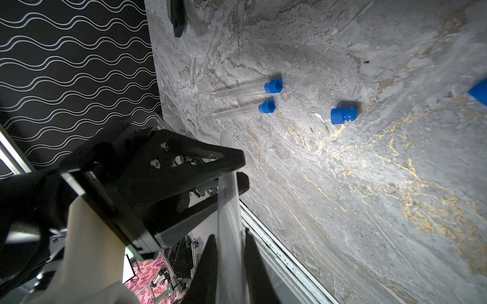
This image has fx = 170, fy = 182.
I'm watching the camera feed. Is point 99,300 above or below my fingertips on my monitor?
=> below
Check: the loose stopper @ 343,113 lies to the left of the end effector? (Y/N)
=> N
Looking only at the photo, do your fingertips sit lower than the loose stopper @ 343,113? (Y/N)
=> Y
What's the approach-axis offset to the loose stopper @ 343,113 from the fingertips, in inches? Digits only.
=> 4.0
